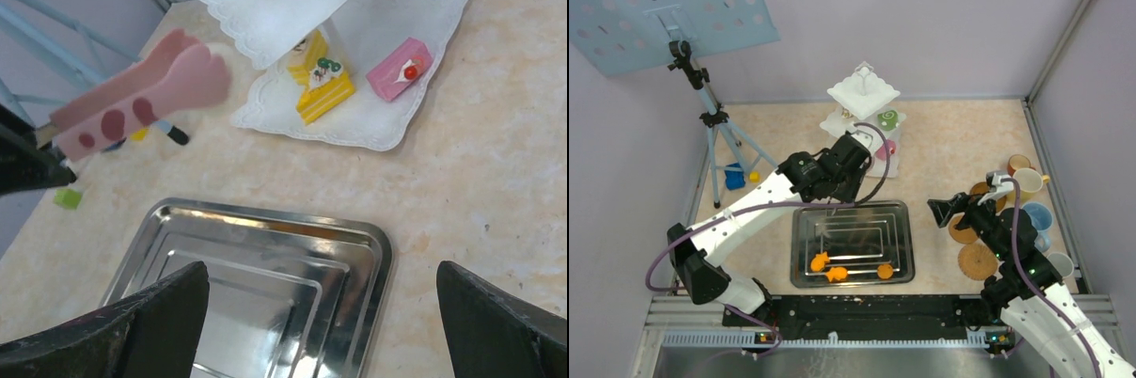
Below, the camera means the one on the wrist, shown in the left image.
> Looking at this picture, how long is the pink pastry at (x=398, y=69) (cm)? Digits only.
6.9
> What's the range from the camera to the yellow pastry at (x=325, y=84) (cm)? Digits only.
46.5
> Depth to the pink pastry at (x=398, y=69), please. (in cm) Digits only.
42.9
